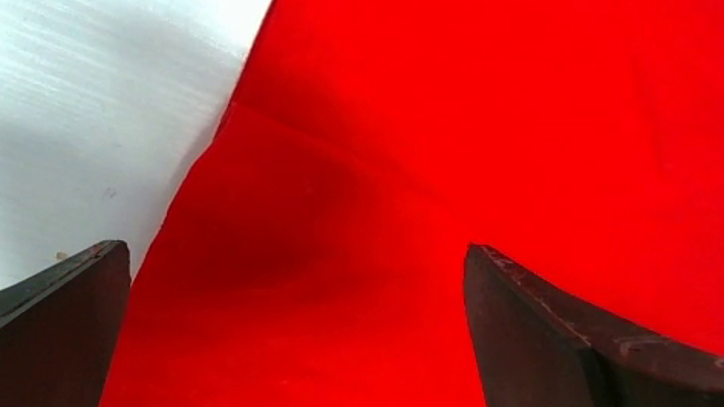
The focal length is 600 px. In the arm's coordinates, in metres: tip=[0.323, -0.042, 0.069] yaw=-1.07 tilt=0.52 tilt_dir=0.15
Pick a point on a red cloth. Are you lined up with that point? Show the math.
Red cloth: at (534, 46)
Where the gripper would land: (265, 170)
Offset right in the picture ≈ 0.091 m
Offset up in the picture ≈ 0.040 m
Picture right, in the arm's axes = (cos(yaw), sin(yaw)) = (cos(-1.07), sin(-1.07)) = (0.480, -0.877)
Picture up, in the arm's axes = (-sin(yaw), cos(yaw)) = (0.877, 0.480)
Move = offset right · picture right + offset up · picture up = 0.091 · (0.480, -0.877) + 0.040 · (0.877, 0.480) = (0.079, -0.061) m
Target = tip + move = (0.323, -0.042) + (0.079, -0.061) = (0.402, -0.103) m
Distance to move = √(0.079² + (-0.061)²) = 0.100 m
Lined up (within 0.02 m)? 0.100 ≥ 0.02, so no
